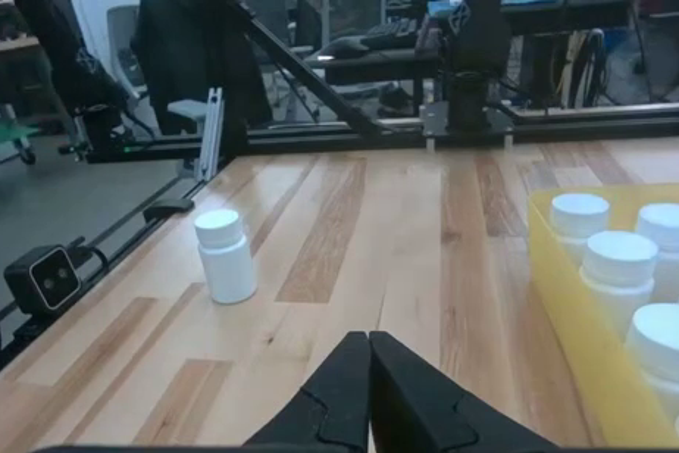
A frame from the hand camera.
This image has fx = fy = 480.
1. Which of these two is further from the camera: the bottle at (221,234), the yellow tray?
the bottle
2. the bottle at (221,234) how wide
1.5 inches
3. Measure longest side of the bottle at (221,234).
3.0 inches
